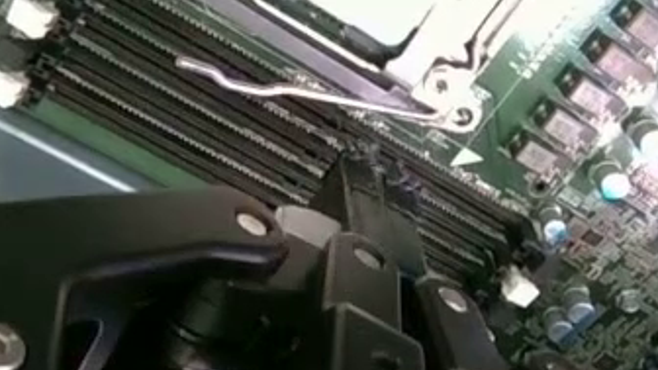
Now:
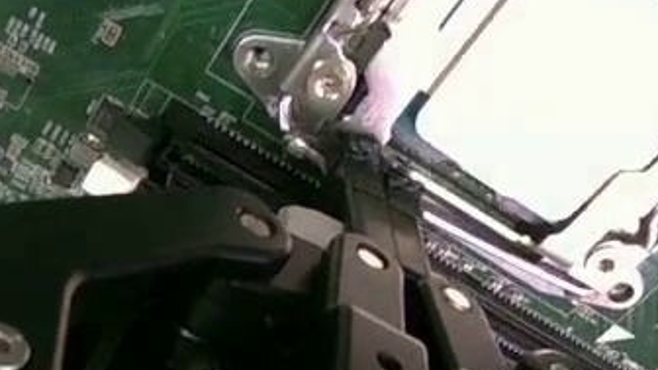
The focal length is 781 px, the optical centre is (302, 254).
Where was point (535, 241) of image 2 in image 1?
[381, 68]
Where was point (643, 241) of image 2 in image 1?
[469, 65]
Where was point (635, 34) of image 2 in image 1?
out of view
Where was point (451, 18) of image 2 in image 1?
out of view
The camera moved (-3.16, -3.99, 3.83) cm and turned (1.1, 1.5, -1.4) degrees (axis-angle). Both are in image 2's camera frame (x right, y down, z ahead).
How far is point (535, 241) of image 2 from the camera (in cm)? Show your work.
In image 1: (381, 68)
Lens distortion: small
Without the rotation = (381, 68) rotated by (-1.1, -1.5, 1.4) degrees = (364, 86)
Disparity in x = 364 − 535 = -171 px
Pixels from centre = 364 − 302 = 62 px
Depth = (focal length × move right − pixels from centre × move ahead) ÷ disparity = (781 × (-3.16) − 62 × 3.83) ÷ (-171) = (-2467.96 − 237.46) ÷ (-171) = -2705.42 ÷ (-171) = 15.8 cm
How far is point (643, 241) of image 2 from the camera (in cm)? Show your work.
In image 1: (469, 65)
Lens distortion: small
Without the rotation = (469, 65) rotated by (-1.1, -1.5, 1.4) degrees = (451, 86)
Disparity in x = 451 − 643 = -192 px
Pixels from centre = 451 − 302 = 149 px
Depth = (focal length × move right − pixels from centre × move ahead) ÷ disparity = (781 × (-3.16) − 149 × 3.83) ÷ (-192) = (-2467.96 − 570.67) ÷ (-192) = -3038.63 ÷ (-192) = 15.8 cm
